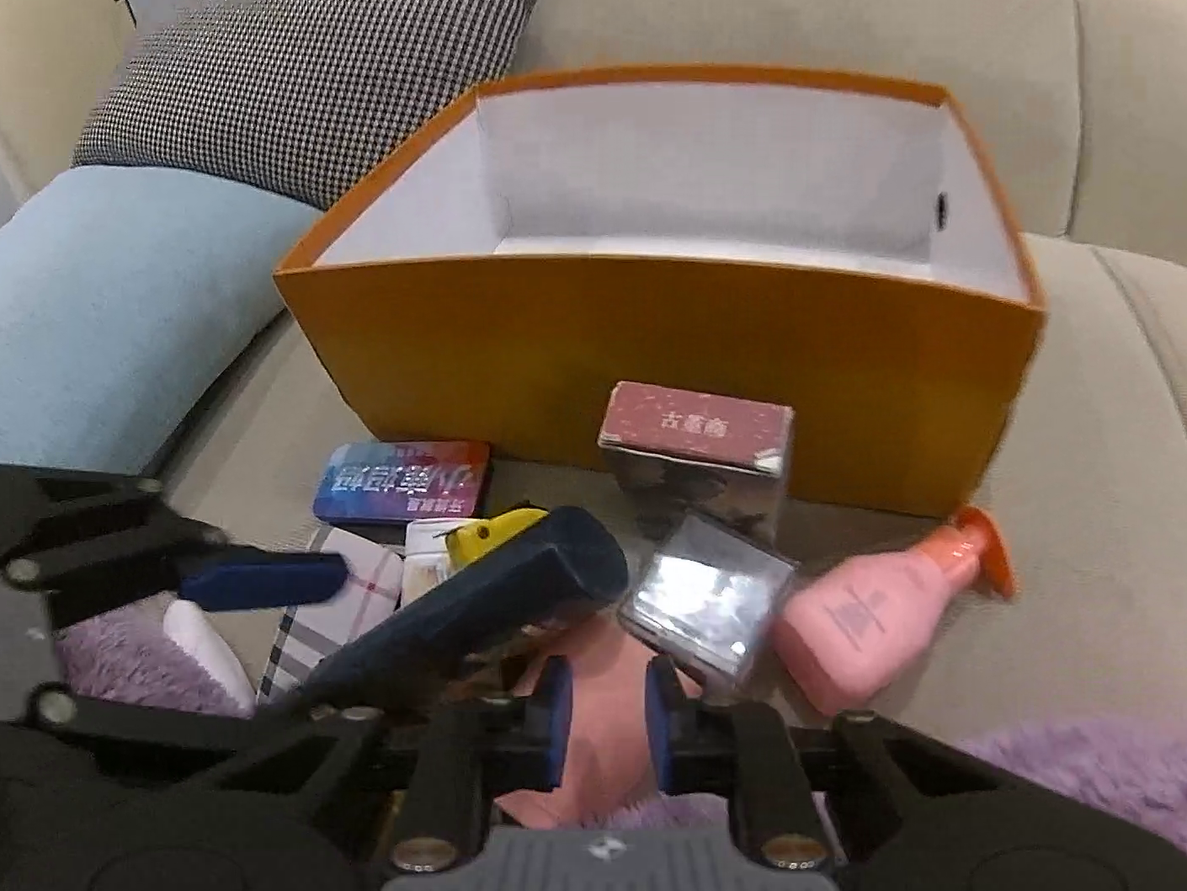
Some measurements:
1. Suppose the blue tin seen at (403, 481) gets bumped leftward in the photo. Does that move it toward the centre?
no
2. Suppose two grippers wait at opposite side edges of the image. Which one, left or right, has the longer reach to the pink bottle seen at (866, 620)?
left
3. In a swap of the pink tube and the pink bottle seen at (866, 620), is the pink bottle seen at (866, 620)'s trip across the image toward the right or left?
left
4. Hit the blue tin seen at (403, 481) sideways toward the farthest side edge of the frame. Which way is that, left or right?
right
